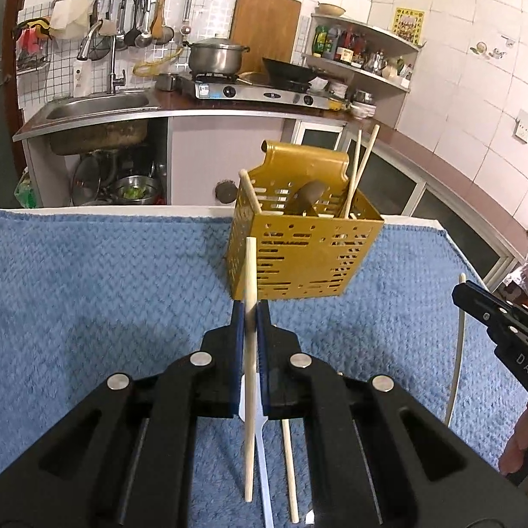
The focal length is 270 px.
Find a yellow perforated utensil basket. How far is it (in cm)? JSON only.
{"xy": [305, 255], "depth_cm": 27.6}
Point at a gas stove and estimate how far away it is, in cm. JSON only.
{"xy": [217, 89], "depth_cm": 93.9}
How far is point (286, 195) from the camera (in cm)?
31.0
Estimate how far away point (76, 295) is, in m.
0.265
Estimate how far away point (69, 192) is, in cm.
128.2
